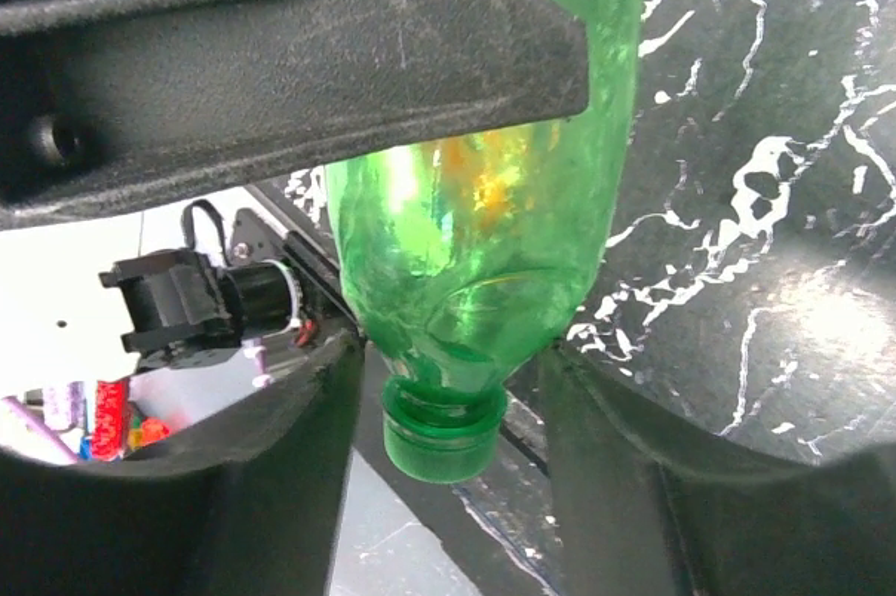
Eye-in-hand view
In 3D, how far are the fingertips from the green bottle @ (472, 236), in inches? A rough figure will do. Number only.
2
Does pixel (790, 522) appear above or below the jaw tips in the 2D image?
below
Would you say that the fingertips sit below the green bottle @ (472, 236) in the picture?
yes
